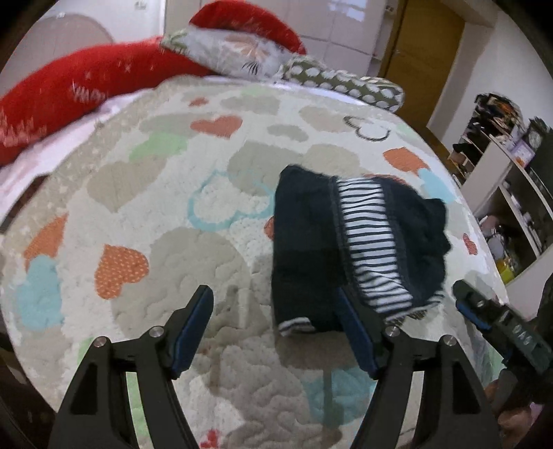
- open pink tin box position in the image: Not visible.
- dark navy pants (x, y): (x=310, y=249)
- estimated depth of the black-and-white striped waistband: 6 inches.
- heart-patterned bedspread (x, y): (x=138, y=193)
